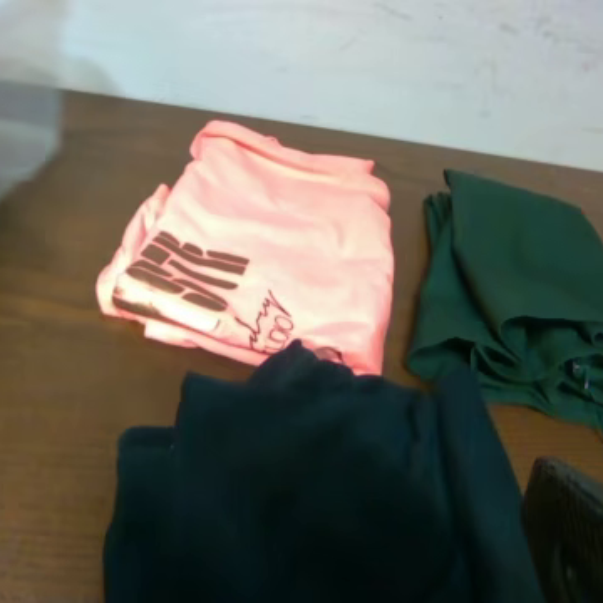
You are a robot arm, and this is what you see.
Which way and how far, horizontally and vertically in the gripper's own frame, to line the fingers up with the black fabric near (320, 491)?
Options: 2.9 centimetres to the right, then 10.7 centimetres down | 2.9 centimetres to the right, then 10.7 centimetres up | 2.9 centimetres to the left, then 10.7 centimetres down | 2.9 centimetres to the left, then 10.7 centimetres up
2.9 centimetres to the right, then 10.7 centimetres down

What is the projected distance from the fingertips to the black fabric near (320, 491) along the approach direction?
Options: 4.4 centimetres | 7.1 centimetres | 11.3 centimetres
11.3 centimetres

